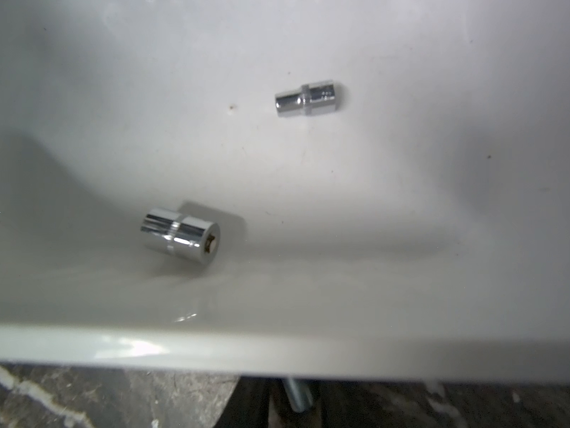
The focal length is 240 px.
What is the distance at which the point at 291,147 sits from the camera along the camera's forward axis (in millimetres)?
108

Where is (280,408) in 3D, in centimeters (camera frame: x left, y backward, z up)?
(0.2, -9.5, -7.3)

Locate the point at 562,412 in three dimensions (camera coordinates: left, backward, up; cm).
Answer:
(-10.3, -8.4, -6.8)

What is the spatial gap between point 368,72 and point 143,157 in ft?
0.36

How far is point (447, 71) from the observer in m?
0.10

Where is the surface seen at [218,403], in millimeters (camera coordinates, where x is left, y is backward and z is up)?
(28, -100, -74)

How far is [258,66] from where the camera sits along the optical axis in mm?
116

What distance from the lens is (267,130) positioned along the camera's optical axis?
110mm

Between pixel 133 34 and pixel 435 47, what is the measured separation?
0.477ft

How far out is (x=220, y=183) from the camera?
109 mm

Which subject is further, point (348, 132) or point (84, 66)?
point (84, 66)

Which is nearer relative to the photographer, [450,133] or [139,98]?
[450,133]

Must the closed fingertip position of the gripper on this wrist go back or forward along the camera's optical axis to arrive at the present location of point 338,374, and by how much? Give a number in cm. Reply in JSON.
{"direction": "back", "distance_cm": 3.9}

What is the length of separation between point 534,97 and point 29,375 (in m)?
0.25

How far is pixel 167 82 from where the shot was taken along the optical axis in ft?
0.40

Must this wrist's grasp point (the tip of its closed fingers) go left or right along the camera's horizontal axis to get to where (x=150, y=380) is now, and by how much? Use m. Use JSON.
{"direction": "left", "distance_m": 0.062}

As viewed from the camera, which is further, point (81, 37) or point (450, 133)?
point (81, 37)

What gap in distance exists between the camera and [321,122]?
4.24 inches

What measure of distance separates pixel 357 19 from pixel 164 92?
97 millimetres

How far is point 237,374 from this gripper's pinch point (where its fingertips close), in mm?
26

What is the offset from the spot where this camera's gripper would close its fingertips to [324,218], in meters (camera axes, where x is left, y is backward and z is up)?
(-0.013, -0.007, 0.051)

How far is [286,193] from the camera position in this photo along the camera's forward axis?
0.10 metres

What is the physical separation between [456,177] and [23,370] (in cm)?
20.9

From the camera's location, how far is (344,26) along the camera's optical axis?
0.370 feet

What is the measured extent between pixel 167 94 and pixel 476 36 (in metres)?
0.14
